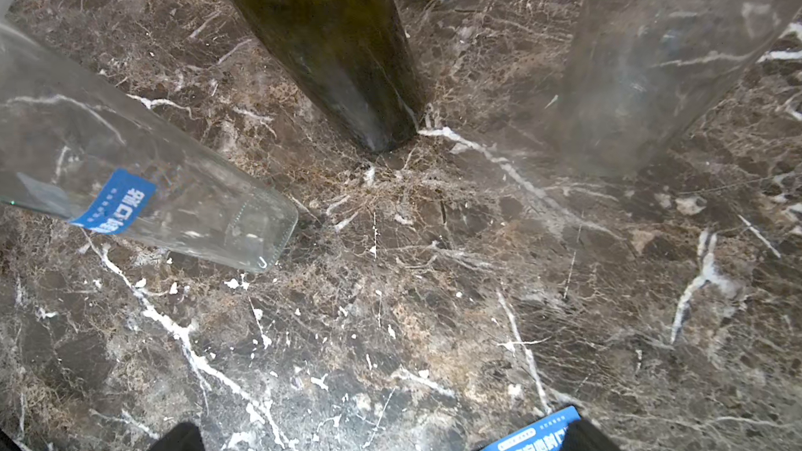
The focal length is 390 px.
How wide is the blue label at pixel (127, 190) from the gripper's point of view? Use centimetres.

1.9 cm

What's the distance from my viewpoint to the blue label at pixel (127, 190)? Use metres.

0.176 m

